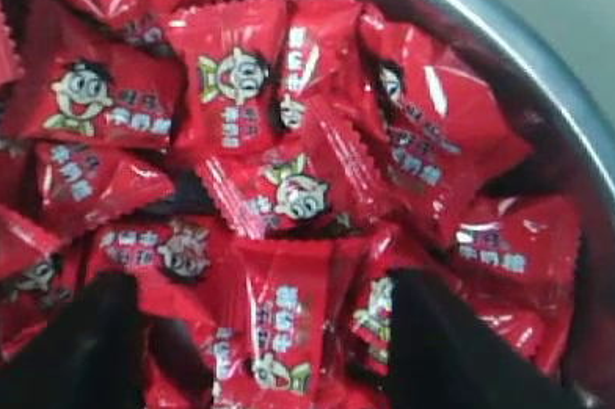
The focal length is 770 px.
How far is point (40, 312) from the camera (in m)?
0.176
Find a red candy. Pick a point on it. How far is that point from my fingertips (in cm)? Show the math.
Where the fingertips would meet: pixel (267, 324), depth ≈ 12.0 cm
Red candy: pixel (226, 43), depth ≈ 16.9 cm
Forward = object depth − fingertip depth = 16.9 − 12.0 = 4.9 cm
Right of the fingertips ≈ -0.9 cm
Down from the fingertips ≈ -4.9 cm
Straight-line distance = √(forward² + right² + down²) = √(4.9² + (-0.9)² + (-4.9)²) = 7.0 cm
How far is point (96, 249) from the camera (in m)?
0.177
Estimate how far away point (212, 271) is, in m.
0.179
